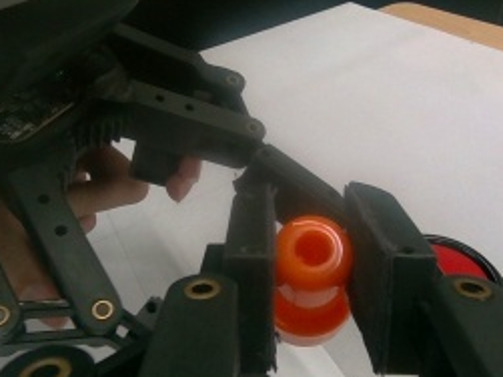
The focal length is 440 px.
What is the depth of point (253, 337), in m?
0.073
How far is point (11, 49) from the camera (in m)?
0.089
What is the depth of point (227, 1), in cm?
57.3
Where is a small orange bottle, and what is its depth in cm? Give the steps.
Location: (315, 247)
Endpoints: (311, 344), (315, 218)
Apparent size = √((315 - 311)² + (344 - 218)²) = 126 px
True size ≈ 2.8 cm
Distance = focal length × true size / apparent size = 440 × 2.8 / 126 = 9.8 cm
